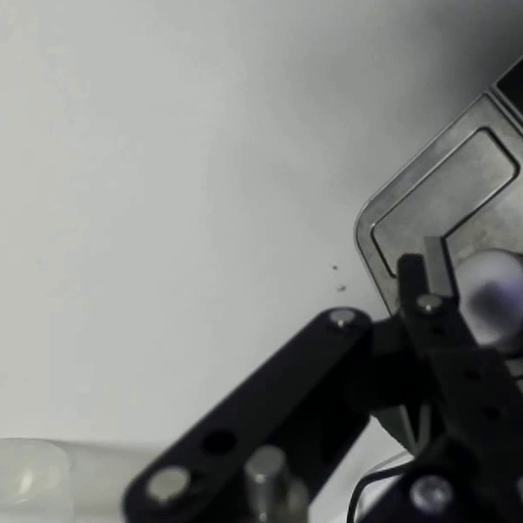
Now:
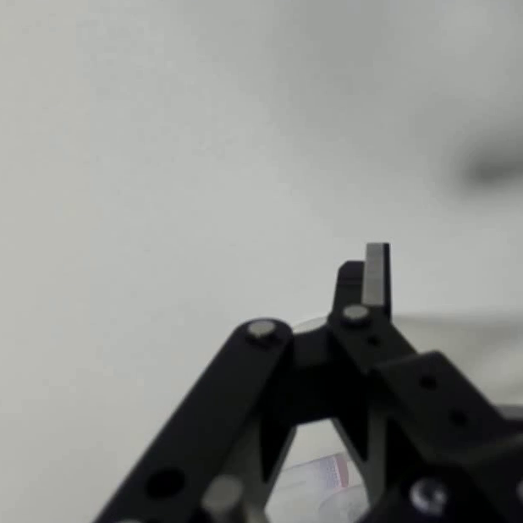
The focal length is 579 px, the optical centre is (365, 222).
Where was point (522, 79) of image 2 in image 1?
[203, 272]
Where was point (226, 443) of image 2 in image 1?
on the gripper
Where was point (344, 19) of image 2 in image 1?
[36, 211]
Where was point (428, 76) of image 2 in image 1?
[116, 259]
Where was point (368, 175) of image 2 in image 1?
[54, 324]
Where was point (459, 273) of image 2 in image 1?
[148, 410]
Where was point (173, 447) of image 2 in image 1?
on the gripper
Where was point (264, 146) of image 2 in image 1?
out of view
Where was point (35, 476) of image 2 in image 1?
out of view
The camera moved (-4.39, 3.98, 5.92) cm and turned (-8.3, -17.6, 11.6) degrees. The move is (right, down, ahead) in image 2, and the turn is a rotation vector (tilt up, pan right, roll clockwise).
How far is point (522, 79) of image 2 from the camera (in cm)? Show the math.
In image 1: (203, 272)
Lens distortion: small
Corrected for the turn = (203, 272) rotated by (8.3, 17.6, -11.6) degrees = (389, 200)
Disparity in x = 389 - 522 = -133 px
Pixels from centre = 389 - 365 = 24 px
Depth = (focal length * move right - pixels from centre * move ahead) / disparity = (579 * (-4.39) - 24 * 5.92) / (-133) = (-2541.81 - 142.08) / (-133) = -2683.89 / (-133) = 20.2 cm
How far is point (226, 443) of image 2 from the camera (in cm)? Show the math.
In image 1: it moves with the camera, so can't triangulate
Estimated depth ≈ 8.9 cm
